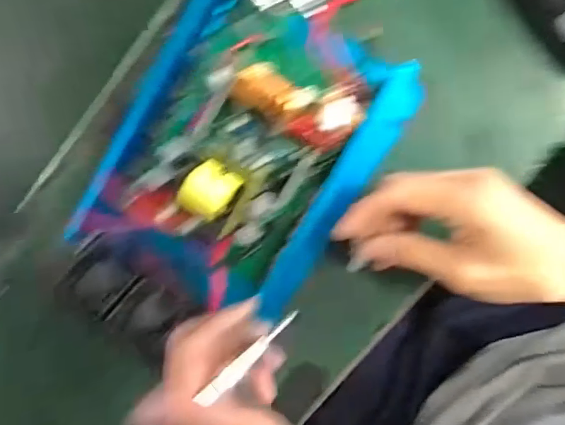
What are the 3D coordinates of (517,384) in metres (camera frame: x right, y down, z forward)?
(0.211, 0.153, 0.415)

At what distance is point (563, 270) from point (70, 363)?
37.5 cm

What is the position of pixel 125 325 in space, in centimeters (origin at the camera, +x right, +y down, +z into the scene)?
(-11.0, 8.0, 34.7)

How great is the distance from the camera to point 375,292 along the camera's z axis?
383 millimetres

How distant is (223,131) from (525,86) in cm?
22.1

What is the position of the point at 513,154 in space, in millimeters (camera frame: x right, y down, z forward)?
(176, -44, 357)

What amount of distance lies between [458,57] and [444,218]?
0.513ft

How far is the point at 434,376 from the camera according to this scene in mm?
462

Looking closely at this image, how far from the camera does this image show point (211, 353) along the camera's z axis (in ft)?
0.90

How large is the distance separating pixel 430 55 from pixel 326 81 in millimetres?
90

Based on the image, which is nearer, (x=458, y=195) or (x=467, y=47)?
(x=458, y=195)

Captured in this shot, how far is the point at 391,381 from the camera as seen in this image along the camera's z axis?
0.46 meters

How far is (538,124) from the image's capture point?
343mm

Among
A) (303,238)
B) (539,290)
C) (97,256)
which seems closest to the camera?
(539,290)

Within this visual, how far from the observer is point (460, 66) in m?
0.36

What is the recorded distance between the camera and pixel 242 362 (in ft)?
0.92

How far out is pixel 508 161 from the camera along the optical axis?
360 millimetres

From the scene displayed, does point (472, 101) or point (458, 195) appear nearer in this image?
point (458, 195)

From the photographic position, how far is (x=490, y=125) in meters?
0.36

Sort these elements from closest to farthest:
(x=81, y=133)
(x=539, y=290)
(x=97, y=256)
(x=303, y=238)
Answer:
(x=539, y=290), (x=303, y=238), (x=97, y=256), (x=81, y=133)

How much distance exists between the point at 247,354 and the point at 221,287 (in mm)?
73

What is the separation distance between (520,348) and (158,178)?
35.0 cm

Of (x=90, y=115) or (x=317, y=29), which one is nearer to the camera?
(x=317, y=29)
